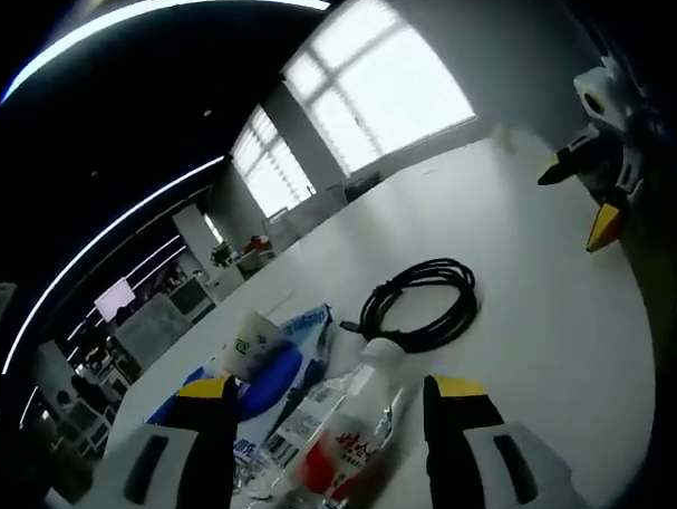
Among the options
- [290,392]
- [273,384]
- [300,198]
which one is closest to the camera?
[290,392]

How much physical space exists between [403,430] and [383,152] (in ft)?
8.449

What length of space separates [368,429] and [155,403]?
580 mm

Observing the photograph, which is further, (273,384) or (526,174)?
(526,174)

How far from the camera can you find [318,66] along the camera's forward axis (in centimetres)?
209.3

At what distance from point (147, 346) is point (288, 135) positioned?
10.228 ft

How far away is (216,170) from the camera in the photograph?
15.639 ft

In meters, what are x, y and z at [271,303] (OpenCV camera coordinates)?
(-0.157, 0.113, 0.532)

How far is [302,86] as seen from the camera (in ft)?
7.940

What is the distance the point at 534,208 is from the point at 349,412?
356 millimetres

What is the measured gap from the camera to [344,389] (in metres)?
0.122

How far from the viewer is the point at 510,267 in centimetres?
19.9

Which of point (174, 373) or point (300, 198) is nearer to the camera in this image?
point (174, 373)

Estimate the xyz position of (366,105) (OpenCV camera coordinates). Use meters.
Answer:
(0.293, -1.563, 2.109)

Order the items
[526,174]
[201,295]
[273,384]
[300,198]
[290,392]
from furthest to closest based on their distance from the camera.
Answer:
1. [300,198]
2. [201,295]
3. [526,174]
4. [273,384]
5. [290,392]

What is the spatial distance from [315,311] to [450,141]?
6.895 feet

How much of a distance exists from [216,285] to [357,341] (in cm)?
311.9

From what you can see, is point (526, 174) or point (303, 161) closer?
point (526, 174)

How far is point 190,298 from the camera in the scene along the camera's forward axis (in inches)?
86.27

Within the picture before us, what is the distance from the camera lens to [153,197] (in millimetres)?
3126

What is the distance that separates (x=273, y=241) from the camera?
8.966ft

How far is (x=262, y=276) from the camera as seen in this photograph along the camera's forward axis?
91.8 centimetres

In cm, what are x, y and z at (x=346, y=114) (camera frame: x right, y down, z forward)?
(9.2, -158.3, 233.4)
